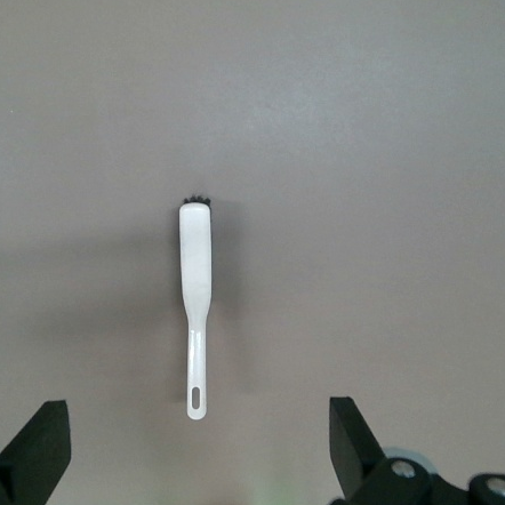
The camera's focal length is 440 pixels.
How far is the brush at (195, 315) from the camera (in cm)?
56.2
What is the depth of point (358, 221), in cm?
59.6
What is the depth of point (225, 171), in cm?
58.5
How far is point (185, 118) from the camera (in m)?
0.572
